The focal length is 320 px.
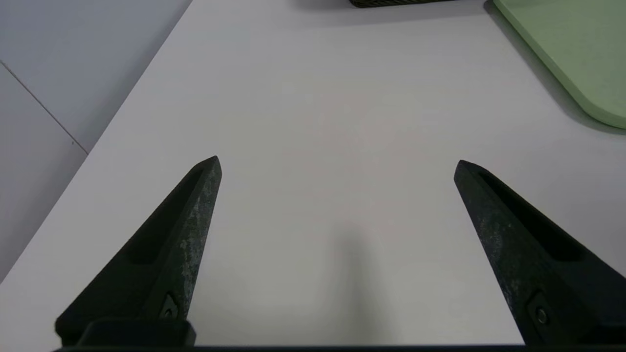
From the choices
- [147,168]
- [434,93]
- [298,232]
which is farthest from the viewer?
[434,93]

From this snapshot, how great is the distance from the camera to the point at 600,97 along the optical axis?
25.8 cm

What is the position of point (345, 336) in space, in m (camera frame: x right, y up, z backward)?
(0.018, -0.084, -0.167)

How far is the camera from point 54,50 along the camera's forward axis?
27.4 centimetres

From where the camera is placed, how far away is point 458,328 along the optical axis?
6.41 inches

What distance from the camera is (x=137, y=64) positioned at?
1.281 feet

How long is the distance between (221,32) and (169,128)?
19.7 cm

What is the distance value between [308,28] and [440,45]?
164 mm

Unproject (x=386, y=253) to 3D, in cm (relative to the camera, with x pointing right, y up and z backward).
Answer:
(4.6, -4.7, -19.4)

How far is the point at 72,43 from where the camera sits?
0.963 feet

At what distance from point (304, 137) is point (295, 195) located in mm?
63

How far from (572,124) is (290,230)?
9.27 inches

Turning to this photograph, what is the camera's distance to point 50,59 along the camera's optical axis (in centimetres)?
27.0

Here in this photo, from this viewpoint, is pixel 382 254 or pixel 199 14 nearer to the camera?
pixel 382 254

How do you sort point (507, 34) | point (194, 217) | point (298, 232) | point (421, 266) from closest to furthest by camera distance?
point (194, 217) < point (421, 266) < point (298, 232) < point (507, 34)

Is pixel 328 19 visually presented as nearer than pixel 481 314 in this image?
No

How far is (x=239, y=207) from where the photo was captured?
0.755 ft

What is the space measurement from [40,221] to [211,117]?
16.2cm

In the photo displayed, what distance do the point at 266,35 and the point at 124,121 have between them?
202 mm

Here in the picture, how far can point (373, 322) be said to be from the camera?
0.170 meters

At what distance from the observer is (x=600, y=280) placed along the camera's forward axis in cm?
6.9

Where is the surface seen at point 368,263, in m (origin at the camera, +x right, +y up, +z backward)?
(0.034, -0.052, -0.191)

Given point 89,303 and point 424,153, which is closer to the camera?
point 89,303
